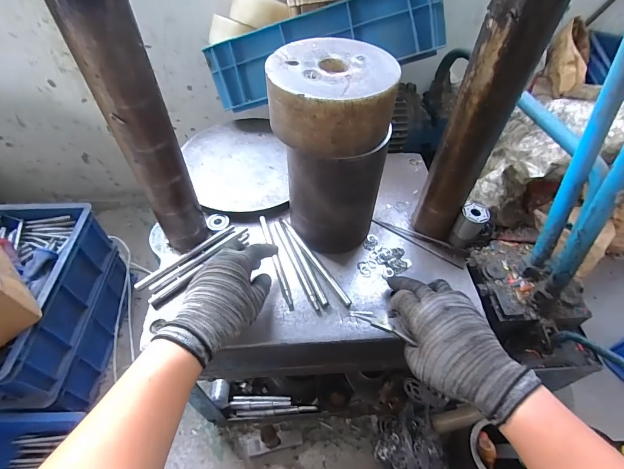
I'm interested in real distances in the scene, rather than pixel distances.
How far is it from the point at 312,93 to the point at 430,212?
27.3 cm

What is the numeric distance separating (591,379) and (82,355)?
118.0 centimetres

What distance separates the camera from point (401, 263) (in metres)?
0.509

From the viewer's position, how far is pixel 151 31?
33.98 inches

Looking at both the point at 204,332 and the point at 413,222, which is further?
the point at 413,222

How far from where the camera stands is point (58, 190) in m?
1.149

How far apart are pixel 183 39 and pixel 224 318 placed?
2.606ft

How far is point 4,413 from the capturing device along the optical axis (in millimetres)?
680

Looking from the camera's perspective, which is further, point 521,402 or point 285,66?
point 285,66

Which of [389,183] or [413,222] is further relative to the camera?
[389,183]

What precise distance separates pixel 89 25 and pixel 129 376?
314mm

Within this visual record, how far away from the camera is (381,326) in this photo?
40.6cm

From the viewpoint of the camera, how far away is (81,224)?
76.3 centimetres

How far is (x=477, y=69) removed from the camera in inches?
13.92

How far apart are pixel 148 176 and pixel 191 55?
61.2 centimetres

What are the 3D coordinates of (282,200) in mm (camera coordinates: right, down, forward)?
(-50, -57, 571)

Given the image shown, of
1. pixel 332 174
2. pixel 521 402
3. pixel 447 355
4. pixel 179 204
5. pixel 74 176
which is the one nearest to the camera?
pixel 521 402

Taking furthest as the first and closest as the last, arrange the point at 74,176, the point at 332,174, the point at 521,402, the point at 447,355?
the point at 74,176
the point at 332,174
the point at 447,355
the point at 521,402

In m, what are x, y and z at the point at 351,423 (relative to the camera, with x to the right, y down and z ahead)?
(0.090, 0.428, 0.770)

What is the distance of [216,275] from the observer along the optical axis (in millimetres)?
389

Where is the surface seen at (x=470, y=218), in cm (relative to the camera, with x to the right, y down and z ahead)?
(22.5, -2.3, 48.0)

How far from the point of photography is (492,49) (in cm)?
33.3

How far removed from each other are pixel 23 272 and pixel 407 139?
871mm
